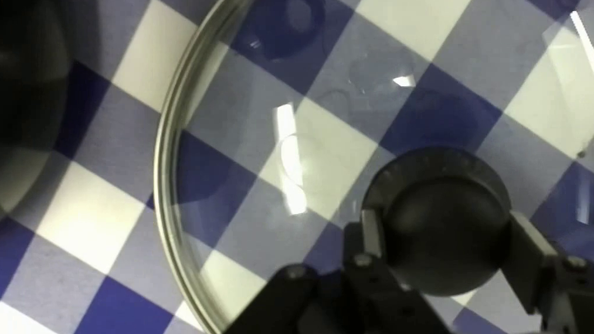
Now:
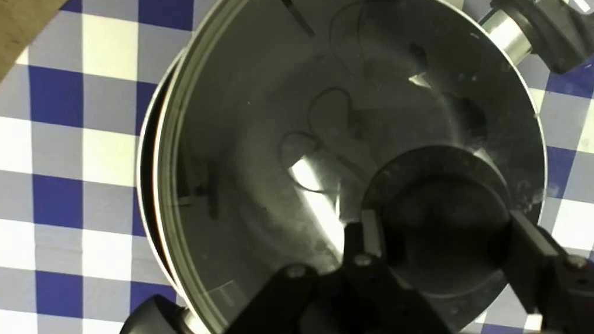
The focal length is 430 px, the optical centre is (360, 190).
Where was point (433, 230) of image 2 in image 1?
moved
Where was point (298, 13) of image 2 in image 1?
out of view
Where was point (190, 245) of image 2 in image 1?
out of view
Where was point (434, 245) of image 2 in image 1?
moved
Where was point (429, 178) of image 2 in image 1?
moved
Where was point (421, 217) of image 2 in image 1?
moved
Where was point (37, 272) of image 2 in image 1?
out of view
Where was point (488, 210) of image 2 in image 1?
moved
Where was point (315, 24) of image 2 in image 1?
out of view
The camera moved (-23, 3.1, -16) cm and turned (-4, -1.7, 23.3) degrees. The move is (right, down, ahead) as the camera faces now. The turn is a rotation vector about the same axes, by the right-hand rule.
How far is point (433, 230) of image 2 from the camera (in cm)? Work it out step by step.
Same point in image 1: it moved, so can't triangulate
Depth ≈ 15.0 cm
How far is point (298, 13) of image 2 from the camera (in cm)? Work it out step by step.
Same point in image 1: out of view, so can't triangulate
Depth ≈ 18.9 cm
